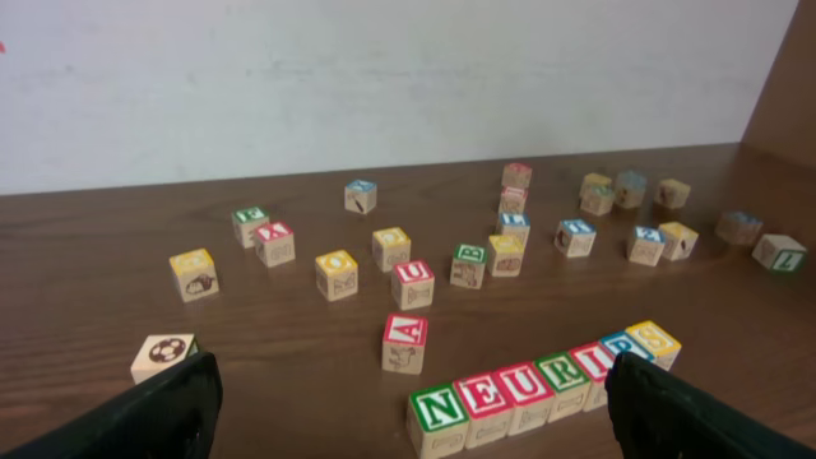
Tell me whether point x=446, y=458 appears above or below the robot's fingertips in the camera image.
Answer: Below.
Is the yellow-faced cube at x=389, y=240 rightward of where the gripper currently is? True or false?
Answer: False.
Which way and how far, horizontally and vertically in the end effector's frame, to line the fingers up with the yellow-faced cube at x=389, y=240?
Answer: Left by 2.1 cm / down by 11.6 cm.
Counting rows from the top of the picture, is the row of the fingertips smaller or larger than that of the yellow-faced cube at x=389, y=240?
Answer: Larger.
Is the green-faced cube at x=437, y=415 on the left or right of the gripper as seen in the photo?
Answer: Right.
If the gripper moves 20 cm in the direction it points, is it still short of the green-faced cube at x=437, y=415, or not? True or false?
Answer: False.
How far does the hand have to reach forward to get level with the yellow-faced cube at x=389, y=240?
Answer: 29.1 cm.
